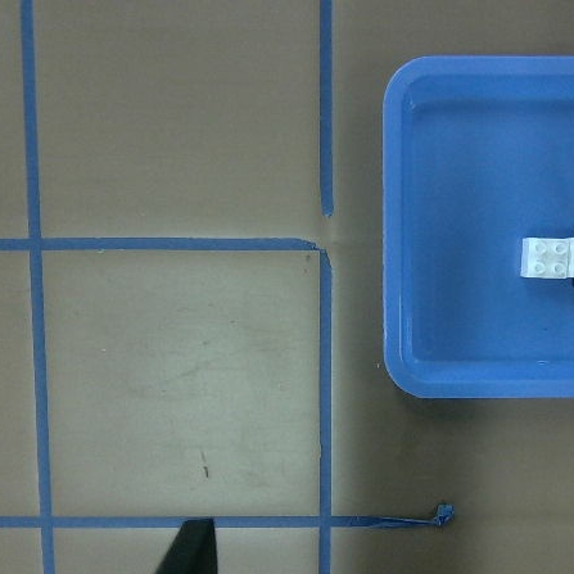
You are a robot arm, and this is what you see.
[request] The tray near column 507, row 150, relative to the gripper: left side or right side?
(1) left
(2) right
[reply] 2
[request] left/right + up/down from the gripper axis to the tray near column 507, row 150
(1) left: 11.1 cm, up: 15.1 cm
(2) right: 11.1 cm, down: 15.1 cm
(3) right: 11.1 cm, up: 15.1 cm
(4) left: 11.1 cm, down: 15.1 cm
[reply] 3
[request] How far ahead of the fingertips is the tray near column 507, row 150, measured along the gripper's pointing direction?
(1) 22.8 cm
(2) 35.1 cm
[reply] 2
